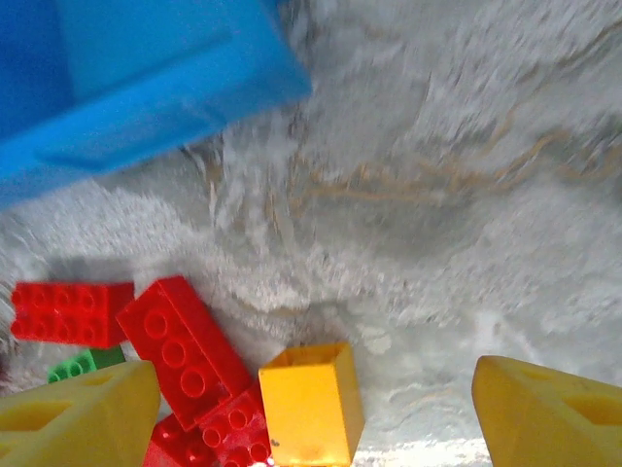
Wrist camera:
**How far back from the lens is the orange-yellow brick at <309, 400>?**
14 centimetres or so.

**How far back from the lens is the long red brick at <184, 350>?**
18 centimetres or so.

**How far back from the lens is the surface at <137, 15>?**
20 centimetres or so.

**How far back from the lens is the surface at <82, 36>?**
21 centimetres or so.

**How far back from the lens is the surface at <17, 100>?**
18 centimetres or so.

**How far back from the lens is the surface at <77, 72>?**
21 centimetres or so.

